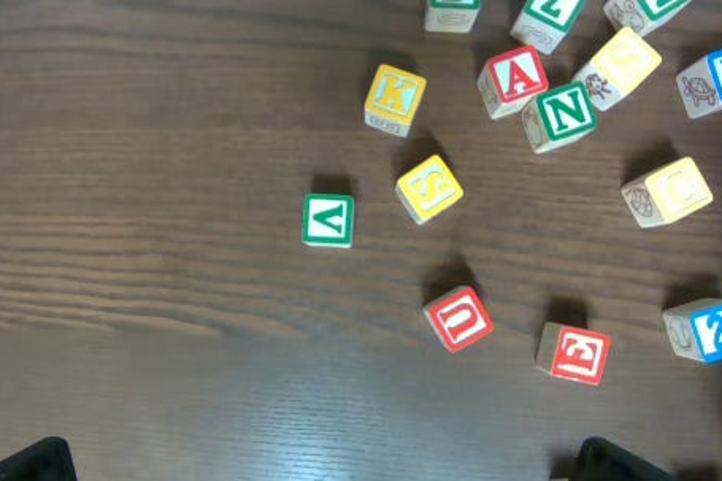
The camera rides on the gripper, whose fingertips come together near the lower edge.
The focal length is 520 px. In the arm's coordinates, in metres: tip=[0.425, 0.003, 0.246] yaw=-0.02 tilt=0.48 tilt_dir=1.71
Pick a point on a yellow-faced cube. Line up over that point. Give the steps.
Yellow-faced cube: pixel (429, 189)
Going straight down, the gripper lands at: (346, 344)
Offset right in the picture ≈ 0.049 m
Offset up in the picture ≈ 0.098 m
Picture right, in the arm's axes = (cos(yaw), sin(yaw)) = (cos(-0.02), sin(-0.02)) = (1.000, -0.020)
Picture up, in the arm's axes = (-sin(yaw), cos(yaw)) = (0.020, 1.000)
Move = offset right × picture right + offset up × picture up = 0.049 × (1.000, -0.020) + 0.098 × (0.020, 1.000) = (0.051, 0.097) m
Target = tip + move = (0.425, 0.003) + (0.051, 0.097) = (0.476, 0.100) m
Distance to move = √(0.051² + 0.097²) = 0.110 m
Lined up before moving (within 0.02 m)? 0.110 ≥ 0.02, so no
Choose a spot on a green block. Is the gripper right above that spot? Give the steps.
Green block: pixel (330, 208)
Going straight down, the gripper lands at: (346, 344)
Offset right in the picture ≈ -0.011 m
Offset up in the picture ≈ 0.086 m
Picture right, in the arm's axes = (cos(yaw), sin(yaw)) = (cos(-0.02), sin(-0.02)) = (1.000, -0.020)
Picture up, in the arm's axes = (-sin(yaw), cos(yaw)) = (0.020, 1.000)
Move = offset right × picture right + offset up × picture up = -0.011 × (1.000, -0.020) + 0.086 × (0.020, 1.000) = (-0.009, 0.086) m
Target = tip + move = (0.425, 0.003) + (-0.009, 0.086) = (0.416, 0.089) m
Distance to move = √((-0.009)² + 0.086²) = 0.086 m
Lined up (within 0.02 m)? 0.086 ≥ 0.02, so no
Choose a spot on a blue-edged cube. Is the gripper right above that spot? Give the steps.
Blue-edged cube: pixel (706, 323)
Going straight down, the gripper lands at: (346, 344)
Offset right in the picture ≈ 0.211 m
Offset up in the picture ≈ 0.020 m
Picture right, in the arm's axes = (cos(yaw), sin(yaw)) = (cos(-0.02), sin(-0.02)) = (1.000, -0.020)
Picture up, in the arm's axes = (-sin(yaw), cos(yaw)) = (0.020, 1.000)
Move = offset right × picture right + offset up × picture up = 0.211 × (1.000, -0.020) + 0.020 × (0.020, 1.000) = (0.211, 0.016) m
Target = tip + move = (0.425, 0.003) + (0.211, 0.016) = (0.636, 0.019) m
Distance to move = √(0.211² + 0.016²) = 0.212 m
Lined up (within 0.02 m)? 0.212 ≥ 0.02, so no
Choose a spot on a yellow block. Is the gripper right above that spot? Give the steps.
Yellow block: pixel (625, 61)
Going straight down, the gripper lands at: (346, 344)
Offset right in the picture ≈ 0.163 m
Offset up in the picture ≈ 0.173 m
Picture right, in the arm's axes = (cos(yaw), sin(yaw)) = (cos(-0.02), sin(-0.02)) = (1.000, -0.020)
Picture up, in the arm's axes = (-sin(yaw), cos(yaw)) = (0.020, 1.000)
Move = offset right × picture right + offset up × picture up = 0.163 × (1.000, -0.020) + 0.173 × (0.020, 1.000) = (0.166, 0.170) m
Target = tip + move = (0.425, 0.003) + (0.166, 0.170) = (0.591, 0.173) m
Distance to move = √(0.166² + 0.170²) = 0.238 m
Lined up (within 0.02 m)? 0.238 ≥ 0.02, so no
